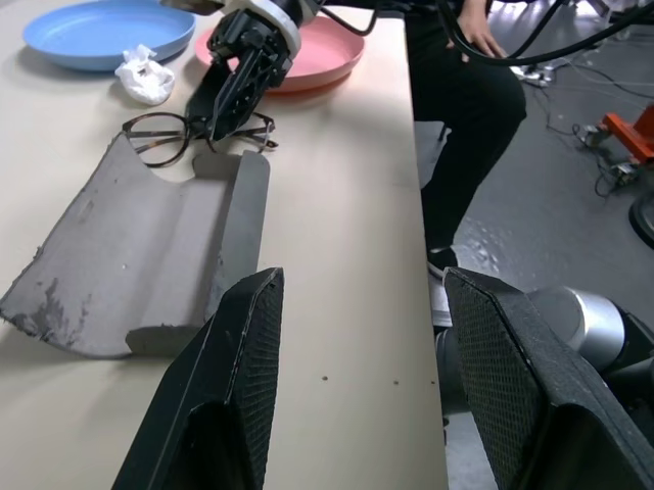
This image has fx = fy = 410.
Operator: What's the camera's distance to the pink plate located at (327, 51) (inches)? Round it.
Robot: 20 inches
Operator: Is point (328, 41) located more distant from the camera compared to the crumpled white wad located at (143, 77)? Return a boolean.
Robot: true
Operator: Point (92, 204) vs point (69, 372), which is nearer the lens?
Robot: point (69, 372)
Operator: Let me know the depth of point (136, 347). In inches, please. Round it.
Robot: 8 inches
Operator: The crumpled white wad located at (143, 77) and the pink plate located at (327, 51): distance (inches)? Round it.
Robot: 9 inches
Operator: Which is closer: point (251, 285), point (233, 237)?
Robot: point (251, 285)
